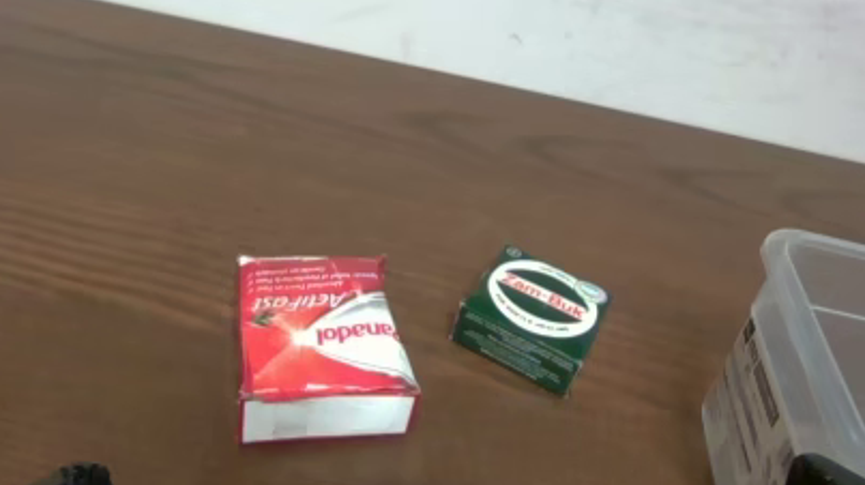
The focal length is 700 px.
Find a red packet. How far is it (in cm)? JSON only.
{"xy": [329, 385], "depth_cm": 26.8}
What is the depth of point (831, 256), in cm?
29.5
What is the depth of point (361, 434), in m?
0.287
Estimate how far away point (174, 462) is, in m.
0.266
